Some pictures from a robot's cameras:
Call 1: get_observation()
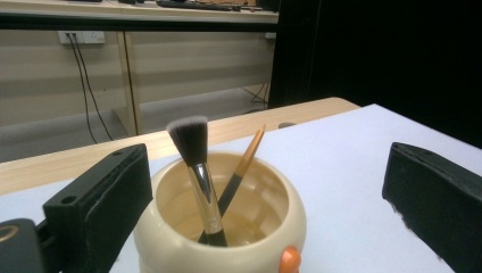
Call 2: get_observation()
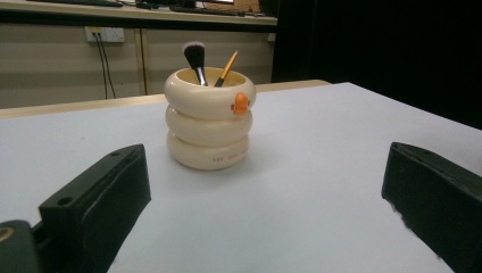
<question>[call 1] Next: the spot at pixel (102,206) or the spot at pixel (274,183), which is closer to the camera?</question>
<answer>The spot at pixel (102,206)</answer>
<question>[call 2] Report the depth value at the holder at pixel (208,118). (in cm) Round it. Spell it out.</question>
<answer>Twenty-five centimetres</answer>
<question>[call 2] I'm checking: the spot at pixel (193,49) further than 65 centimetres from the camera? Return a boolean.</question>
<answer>False</answer>
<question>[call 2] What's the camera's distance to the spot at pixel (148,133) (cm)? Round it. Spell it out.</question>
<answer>Thirty-five centimetres</answer>
